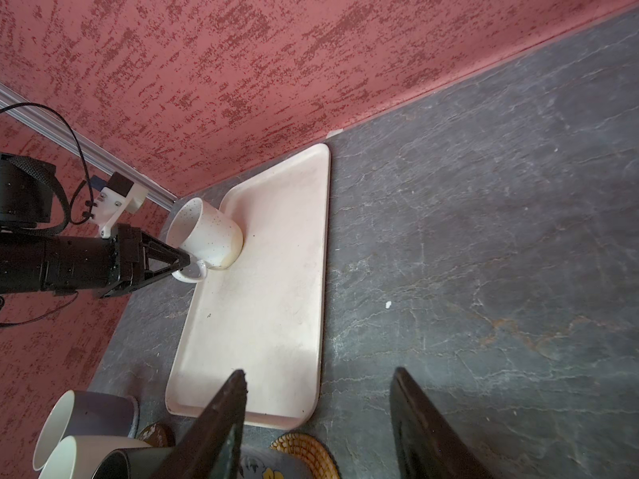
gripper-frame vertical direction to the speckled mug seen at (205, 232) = down
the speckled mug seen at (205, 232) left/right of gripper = left
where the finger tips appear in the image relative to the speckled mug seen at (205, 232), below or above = below
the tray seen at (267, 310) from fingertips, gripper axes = 6.0cm to the left, 16.8cm down, 22.3cm forward
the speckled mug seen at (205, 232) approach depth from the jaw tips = 30.5cm
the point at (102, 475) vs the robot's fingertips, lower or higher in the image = lower
